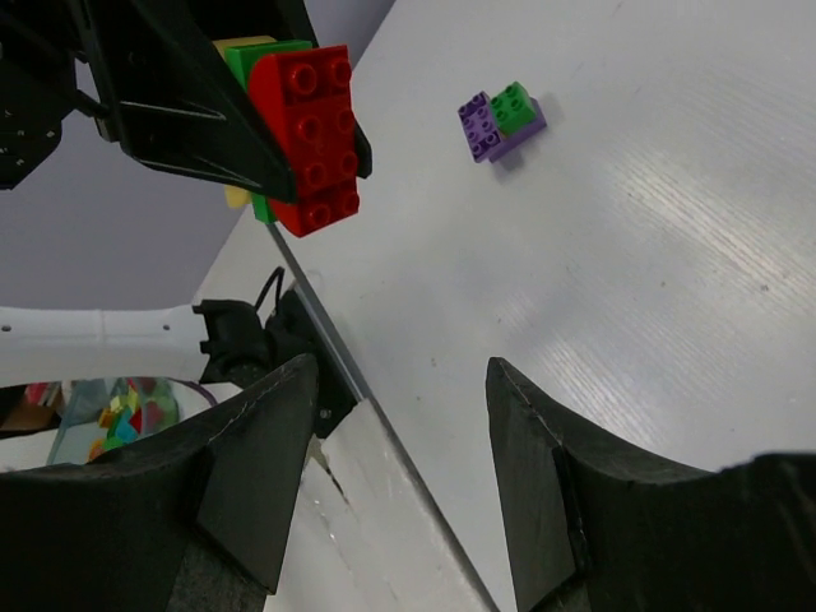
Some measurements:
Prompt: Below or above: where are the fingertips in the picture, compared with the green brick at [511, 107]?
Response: below

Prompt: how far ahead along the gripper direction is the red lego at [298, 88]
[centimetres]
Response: 7.7 centimetres

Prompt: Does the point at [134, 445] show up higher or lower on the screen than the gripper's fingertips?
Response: lower

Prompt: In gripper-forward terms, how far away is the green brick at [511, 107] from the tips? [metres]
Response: 0.329 metres

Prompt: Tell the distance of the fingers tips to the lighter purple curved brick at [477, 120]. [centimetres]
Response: 36.9 centimetres

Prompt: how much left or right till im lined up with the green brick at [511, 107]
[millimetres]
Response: right: 84 millimetres

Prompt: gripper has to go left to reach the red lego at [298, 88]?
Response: yes

